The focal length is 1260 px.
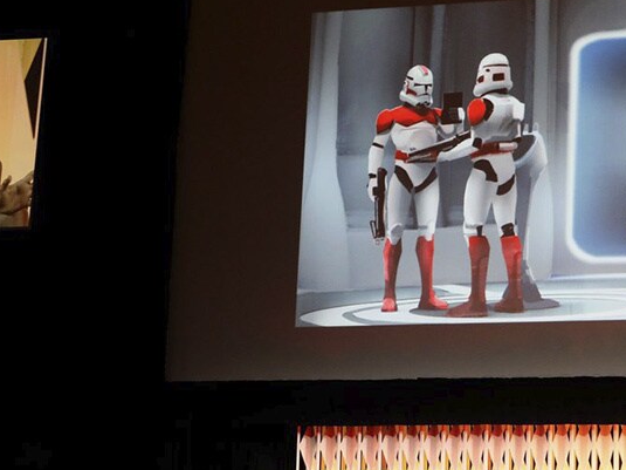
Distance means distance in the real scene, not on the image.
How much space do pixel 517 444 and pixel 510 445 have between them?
0.22 feet

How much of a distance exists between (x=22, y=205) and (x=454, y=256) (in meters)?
4.03

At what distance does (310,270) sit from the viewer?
11.0m

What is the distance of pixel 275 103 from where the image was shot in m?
11.4

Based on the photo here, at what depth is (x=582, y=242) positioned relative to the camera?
1023 cm

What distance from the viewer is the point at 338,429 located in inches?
478

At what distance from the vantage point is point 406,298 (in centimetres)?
1059

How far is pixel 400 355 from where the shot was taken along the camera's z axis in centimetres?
1057

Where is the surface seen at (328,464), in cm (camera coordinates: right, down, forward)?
(14, 221, 1210)

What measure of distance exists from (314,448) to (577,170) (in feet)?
12.6

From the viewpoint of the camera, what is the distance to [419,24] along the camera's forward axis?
11118 mm

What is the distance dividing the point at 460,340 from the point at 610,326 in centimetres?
125

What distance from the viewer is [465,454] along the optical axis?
38.6ft

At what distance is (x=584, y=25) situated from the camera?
1071 centimetres

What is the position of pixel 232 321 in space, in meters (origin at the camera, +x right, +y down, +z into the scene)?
(-0.70, 0.76, 11.13)

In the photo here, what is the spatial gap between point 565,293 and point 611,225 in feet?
2.20

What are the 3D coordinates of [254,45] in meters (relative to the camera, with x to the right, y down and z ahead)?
(-0.52, -1.71, 11.63)

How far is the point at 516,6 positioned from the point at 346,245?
253cm
